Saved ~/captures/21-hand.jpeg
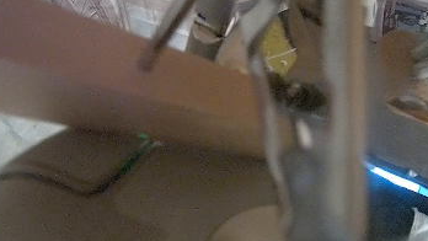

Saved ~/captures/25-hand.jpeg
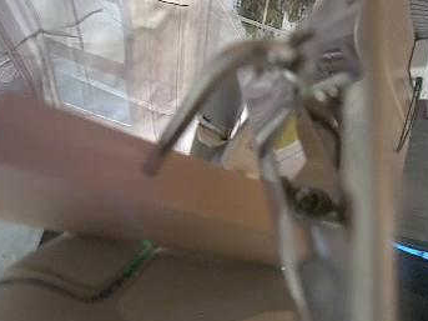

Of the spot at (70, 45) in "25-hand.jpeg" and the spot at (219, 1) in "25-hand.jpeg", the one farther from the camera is the spot at (70, 45) in "25-hand.jpeg".
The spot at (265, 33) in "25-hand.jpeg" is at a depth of 20.3 inches.
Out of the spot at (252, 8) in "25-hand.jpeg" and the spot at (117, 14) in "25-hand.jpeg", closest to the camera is the spot at (252, 8) in "25-hand.jpeg".
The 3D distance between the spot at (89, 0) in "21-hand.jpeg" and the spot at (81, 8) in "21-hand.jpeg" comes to 1.6 inches.
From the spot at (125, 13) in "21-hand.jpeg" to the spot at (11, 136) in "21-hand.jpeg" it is 17.8 inches.
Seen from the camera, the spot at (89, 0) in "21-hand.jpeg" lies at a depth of 28.4 inches.
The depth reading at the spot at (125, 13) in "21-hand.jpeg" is 28.2 inches.
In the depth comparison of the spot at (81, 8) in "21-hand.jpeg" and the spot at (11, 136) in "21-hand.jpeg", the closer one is the spot at (81, 8) in "21-hand.jpeg".
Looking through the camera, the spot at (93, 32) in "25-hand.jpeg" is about 24.9 inches away.
